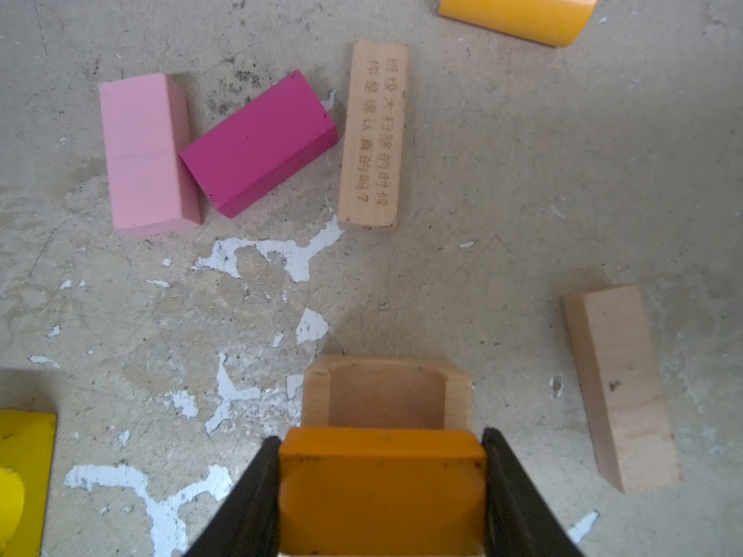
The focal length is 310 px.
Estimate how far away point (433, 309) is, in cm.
14.1
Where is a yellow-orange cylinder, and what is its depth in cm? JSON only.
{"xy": [550, 22], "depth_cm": 13.2}
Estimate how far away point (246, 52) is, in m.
0.149
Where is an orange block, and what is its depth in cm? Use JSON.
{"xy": [380, 492], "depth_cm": 8.1}
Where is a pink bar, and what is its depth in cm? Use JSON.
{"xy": [141, 103], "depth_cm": 13.2}
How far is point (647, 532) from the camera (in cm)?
13.5
